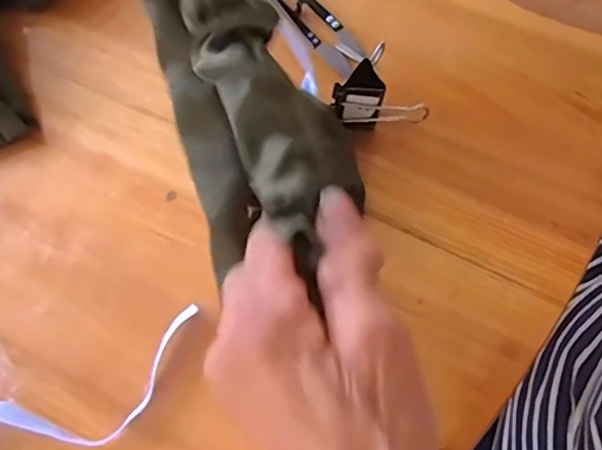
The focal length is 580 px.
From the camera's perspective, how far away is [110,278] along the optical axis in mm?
323

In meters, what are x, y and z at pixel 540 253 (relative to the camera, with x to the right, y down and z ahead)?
(0.126, 0.015, 0.292)

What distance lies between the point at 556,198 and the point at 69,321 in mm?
263

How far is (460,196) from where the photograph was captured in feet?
1.006

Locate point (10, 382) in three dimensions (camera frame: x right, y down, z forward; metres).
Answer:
(-0.140, 0.076, 0.314)

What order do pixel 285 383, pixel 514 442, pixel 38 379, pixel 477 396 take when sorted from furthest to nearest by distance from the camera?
1. pixel 514 442
2. pixel 38 379
3. pixel 477 396
4. pixel 285 383

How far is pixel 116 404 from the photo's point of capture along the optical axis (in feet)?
0.999

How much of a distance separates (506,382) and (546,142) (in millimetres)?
131

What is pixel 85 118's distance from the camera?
352 mm

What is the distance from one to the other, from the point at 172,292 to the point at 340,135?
120mm

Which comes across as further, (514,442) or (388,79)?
(514,442)

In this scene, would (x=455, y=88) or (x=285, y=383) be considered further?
(x=455, y=88)

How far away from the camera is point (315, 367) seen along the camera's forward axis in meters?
0.173

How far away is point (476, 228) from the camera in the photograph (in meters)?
0.301

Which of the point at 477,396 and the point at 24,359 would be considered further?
the point at 24,359

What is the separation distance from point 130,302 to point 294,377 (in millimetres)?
167

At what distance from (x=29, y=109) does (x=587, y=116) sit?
32.0 centimetres

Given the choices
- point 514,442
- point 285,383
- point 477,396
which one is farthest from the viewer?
point 514,442

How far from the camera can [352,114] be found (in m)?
0.306

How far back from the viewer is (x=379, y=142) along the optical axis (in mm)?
320

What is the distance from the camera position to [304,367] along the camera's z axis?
0.173 m

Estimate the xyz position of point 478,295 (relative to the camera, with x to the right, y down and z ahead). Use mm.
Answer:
(92, 36, 290)

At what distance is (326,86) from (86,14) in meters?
0.163
